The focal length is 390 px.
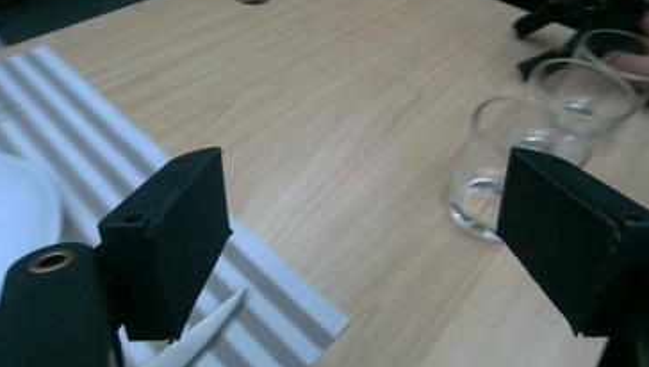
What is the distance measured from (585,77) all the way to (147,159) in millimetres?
366

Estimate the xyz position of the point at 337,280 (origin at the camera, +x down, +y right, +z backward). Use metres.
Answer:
(0.066, 0.009, -0.262)

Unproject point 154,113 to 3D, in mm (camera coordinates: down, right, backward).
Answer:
(-66, -158, -366)

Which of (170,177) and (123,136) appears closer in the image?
(170,177)

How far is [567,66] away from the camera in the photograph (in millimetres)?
303

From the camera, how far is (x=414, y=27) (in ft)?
1.61

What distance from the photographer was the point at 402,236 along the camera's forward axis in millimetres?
286

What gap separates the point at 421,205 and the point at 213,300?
16.8cm

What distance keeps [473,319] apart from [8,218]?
1.085 feet

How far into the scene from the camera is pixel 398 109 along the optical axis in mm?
382

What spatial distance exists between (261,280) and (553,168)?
0.684 feet

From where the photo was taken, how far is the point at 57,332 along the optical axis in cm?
5.4

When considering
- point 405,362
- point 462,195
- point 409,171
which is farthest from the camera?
point 409,171

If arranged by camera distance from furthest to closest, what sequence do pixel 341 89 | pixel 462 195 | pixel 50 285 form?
pixel 341 89
pixel 462 195
pixel 50 285

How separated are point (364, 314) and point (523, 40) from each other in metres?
0.42

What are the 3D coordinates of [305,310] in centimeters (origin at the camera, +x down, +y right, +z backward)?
(8.2, -1.2, -24.7)

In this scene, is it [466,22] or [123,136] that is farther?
[466,22]

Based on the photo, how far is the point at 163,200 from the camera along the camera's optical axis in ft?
0.26

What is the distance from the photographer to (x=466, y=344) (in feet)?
0.77

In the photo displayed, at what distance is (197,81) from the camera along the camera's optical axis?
1.316 ft

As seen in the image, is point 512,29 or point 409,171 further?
point 512,29

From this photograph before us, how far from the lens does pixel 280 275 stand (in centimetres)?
26.3

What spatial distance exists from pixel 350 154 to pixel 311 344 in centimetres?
16.6
